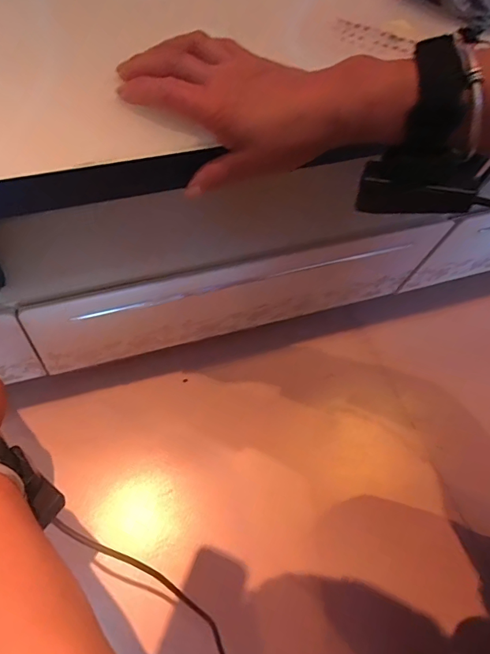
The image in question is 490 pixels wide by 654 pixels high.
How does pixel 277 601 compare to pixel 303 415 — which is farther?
pixel 303 415

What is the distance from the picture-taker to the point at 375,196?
1.017 feet

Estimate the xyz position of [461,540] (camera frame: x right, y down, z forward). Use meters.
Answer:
(0.267, 0.272, 0.606)

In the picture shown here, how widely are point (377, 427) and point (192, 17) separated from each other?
0.632 m

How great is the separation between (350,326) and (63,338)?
500mm

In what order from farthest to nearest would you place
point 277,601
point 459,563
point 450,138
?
point 459,563 → point 277,601 → point 450,138

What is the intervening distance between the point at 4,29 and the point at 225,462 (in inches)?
24.46

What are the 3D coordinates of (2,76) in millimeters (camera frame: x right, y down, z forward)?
(-326, -334, 533)

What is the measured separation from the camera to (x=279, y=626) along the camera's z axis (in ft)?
1.710

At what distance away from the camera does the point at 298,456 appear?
62.2 centimetres

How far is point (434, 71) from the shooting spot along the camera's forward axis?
0.874ft

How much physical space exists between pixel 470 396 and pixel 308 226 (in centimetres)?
40.9

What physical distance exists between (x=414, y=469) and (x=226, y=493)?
0.263 metres

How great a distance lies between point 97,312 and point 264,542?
1.165ft

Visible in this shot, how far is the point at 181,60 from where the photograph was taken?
294 mm

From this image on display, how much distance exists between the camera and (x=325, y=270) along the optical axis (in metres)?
0.548

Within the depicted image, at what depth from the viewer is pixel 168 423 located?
0.599m

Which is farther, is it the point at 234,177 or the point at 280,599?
the point at 280,599

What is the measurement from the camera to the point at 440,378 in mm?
713

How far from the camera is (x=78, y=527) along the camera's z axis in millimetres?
517

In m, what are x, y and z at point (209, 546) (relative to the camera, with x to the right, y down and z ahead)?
(-0.049, 0.273, 0.541)

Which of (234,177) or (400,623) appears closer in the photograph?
(234,177)

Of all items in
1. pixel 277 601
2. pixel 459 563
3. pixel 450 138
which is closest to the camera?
pixel 450 138
